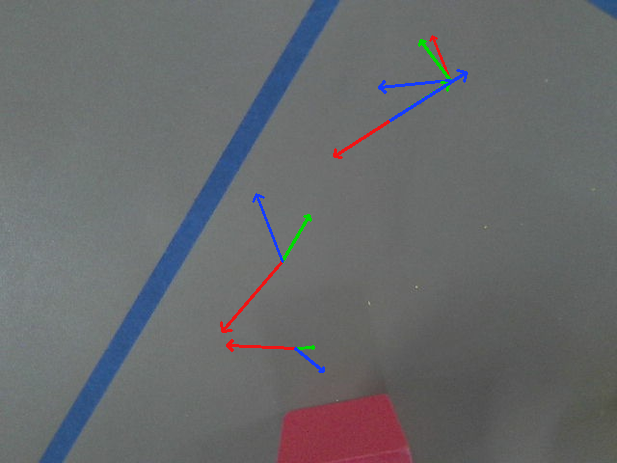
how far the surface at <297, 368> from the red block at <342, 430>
Just about 3.7 cm.
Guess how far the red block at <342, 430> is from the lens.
I'd estimate 18.2 cm.
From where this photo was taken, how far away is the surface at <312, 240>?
That's 20.4 cm.
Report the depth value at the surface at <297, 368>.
20.9 cm or so.
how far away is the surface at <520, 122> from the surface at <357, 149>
Looks like 7.3 cm.
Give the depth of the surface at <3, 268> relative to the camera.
Approximately 21.0 cm.
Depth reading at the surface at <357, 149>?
Close to 20.1 cm.
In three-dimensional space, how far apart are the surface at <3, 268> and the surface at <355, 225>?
That's roughly 16.6 cm.
